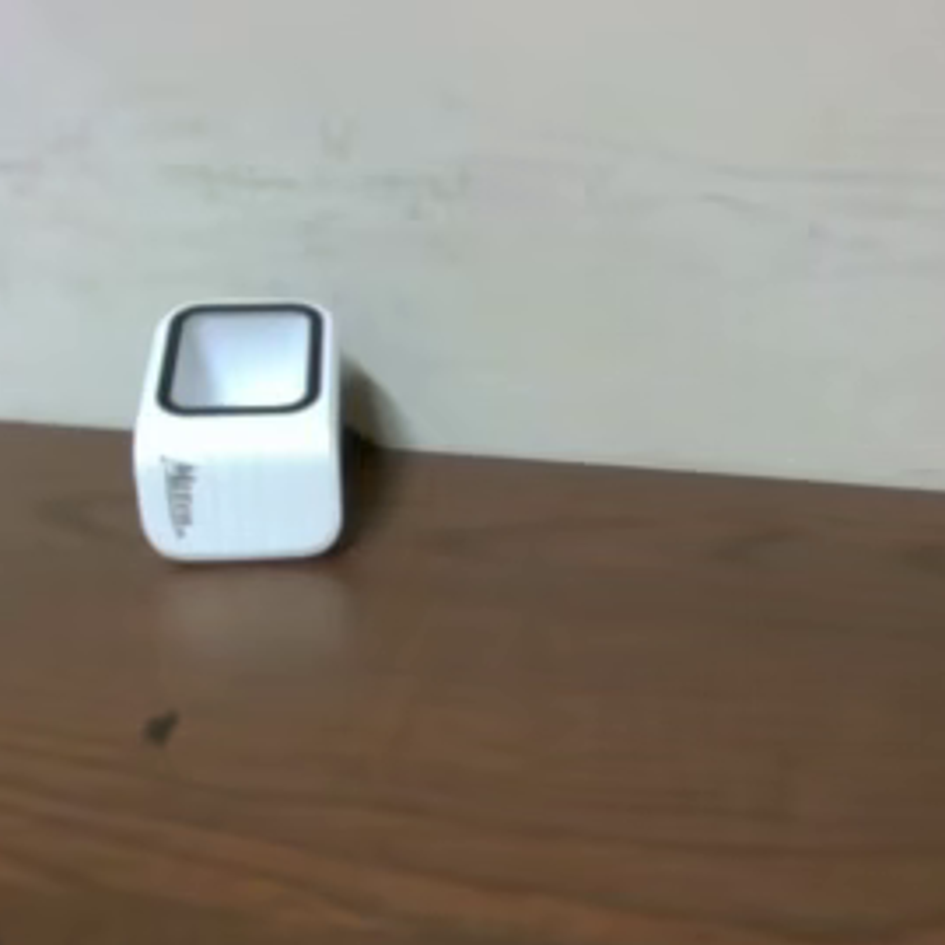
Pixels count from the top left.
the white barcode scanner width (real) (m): 0.087
